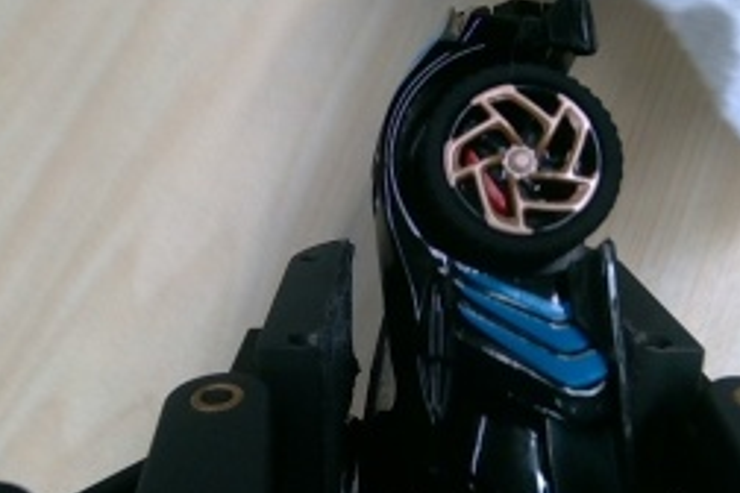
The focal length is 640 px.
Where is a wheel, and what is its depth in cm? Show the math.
Pixel: (515, 154)
Endpoints: (415, 167), (621, 167)
Size in the image = 621 − 415 = 206 px
Actual size ≈ 2.7 cm
Distance = focal length × actual size / size in the image = 640 × 2.7 / 206 = 8.4 cm
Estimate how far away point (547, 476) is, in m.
0.07
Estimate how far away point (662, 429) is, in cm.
7.4
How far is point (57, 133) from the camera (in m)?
0.16
